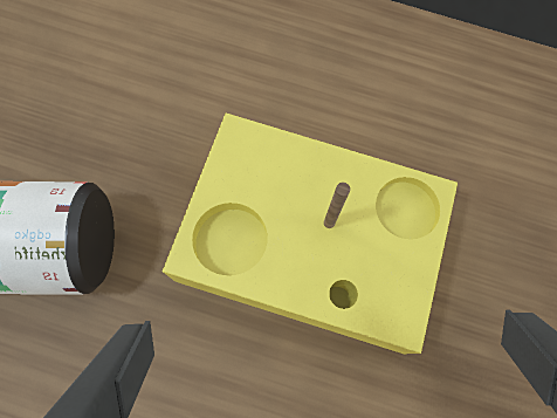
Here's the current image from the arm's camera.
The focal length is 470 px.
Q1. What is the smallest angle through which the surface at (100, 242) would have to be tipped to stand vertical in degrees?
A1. 0°

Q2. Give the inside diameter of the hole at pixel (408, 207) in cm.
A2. 4.0 centimetres

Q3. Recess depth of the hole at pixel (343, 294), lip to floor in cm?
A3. 2.9 centimetres

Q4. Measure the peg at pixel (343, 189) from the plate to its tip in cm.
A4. 6.0 centimetres

